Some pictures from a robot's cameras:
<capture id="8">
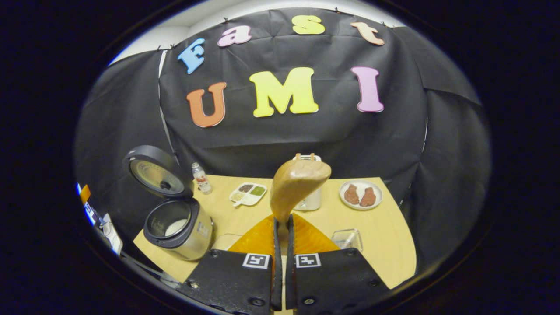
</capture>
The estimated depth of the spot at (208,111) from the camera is 753mm.
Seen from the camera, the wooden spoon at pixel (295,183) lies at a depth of 87mm.
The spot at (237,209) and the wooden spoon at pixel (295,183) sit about 565mm from each other.
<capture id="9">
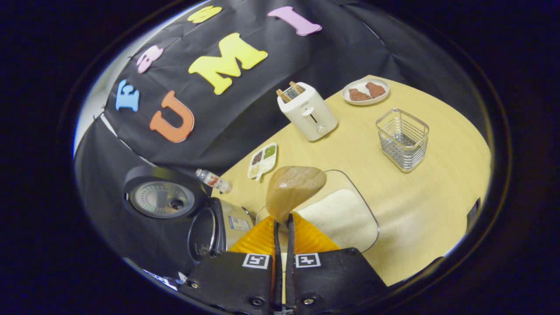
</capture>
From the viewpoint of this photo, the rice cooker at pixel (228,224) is 268mm away.
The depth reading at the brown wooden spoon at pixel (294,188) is 88mm.
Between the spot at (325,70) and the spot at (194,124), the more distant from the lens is the spot at (194,124).
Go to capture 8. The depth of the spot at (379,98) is 575mm.
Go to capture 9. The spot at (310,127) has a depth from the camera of 417mm.
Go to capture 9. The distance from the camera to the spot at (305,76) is 594mm.
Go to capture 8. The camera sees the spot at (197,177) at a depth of 603mm.
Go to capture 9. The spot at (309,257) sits 61mm from the camera.
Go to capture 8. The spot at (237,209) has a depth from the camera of 565mm.
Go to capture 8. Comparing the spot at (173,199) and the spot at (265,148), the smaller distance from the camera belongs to the spot at (173,199).
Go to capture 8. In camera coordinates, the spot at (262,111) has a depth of 746mm.
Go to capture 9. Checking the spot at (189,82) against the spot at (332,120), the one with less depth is the spot at (332,120).
